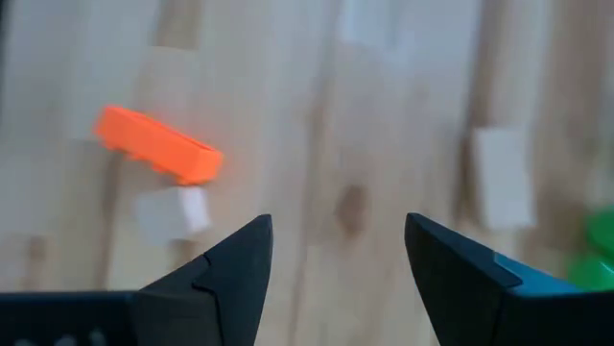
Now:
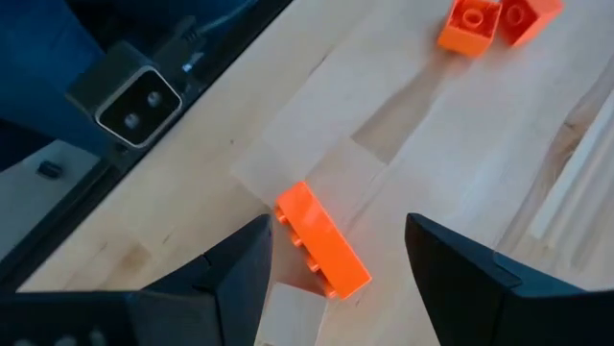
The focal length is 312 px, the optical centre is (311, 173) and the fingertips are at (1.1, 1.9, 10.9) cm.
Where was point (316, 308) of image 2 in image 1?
[177, 198]
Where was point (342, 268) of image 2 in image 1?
[189, 162]
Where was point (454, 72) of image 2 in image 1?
out of view
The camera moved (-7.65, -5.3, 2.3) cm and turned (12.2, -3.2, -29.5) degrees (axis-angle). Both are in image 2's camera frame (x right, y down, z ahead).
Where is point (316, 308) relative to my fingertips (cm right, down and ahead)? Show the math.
In image 1: (177, 198)
Lens distortion: small
Without the rotation = (177, 198) rotated by (-12.2, 3.2, 29.5) degrees = (183, 197)
Disparity in x = 183 − 316 = -133 px
Pixels from centre = 183 − 311 = -128 px
Depth = (focal length × move right − pixels from centre × move ahead) / disparity = (312 × (-7.65) − (-128) × 2.3) / (-133) = (-2386.8 − (-294.4)) / (-133) = -2092.4 / (-133) = 15.7 cm
Right of the camera = (x − centre x) × depth / focal length = (316 − 311) × 15.7 / 312 = 0.3 cm
Down from the camera = (y − centre y) × depth / focal length = (308 − 173) × 15.7 / 312 = 6.8 cm
Offset = (right, down, depth) − fingertips = (0.3, 6.8, 15.7) − (1.1, 1.9, 10.9) = (-0.8, 4.9, 4.8) cm
Would the fingertips close on that exact spot? no
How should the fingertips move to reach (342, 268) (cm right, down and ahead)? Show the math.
In image 1: (189, 162)
Lens distortion: small
Without the rotation = (189, 162) rotated by (-12.2, 3.2, 29.5) degrees = (213, 172)
Disparity in x = 213 − 342 = -129 px
Pixels from centre = 213 − 311 = -98 px
Depth = (focal length × move right − pixels from centre × move ahead) / disparity = (312 × (-7.65) − (-98) × 2.3) / (-129) = (-2386.8 − (-225.4)) / (-129) = -2161.4 / (-129) = 16.8 cm
Right of the camera = (x − centre x) × depth / focal length = (342 − 311) × 16.8 / 312 = 1.7 cm
Down from the camera = (y − centre y) × depth / focal length = (268 − 173) × 16.8 / 312 = 5.1 cm
Offset = (right, down, depth) − fingertips = (1.7, 5.1, 16.8) − (1.1, 1.9, 10.9) = (0.6, 3.2, 5.9) cm
Would the fingertips close on that exact spot? no
